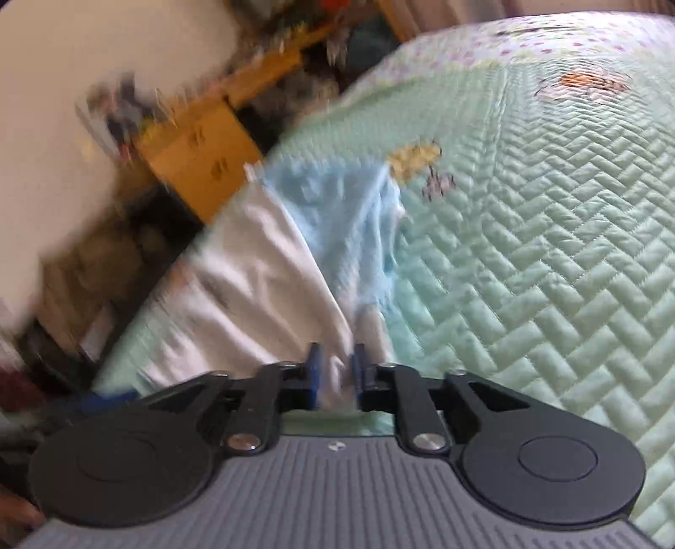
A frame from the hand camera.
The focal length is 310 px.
Question: Is the surface at [508, 212] less than 12cm out from the lens?
Answer: no

Question: Is the surface at [237, 497] less than 2.4cm out from the lens?
Answer: no

Question: Is the surface at [239, 145] less than 50cm out from the lens?
Answer: no

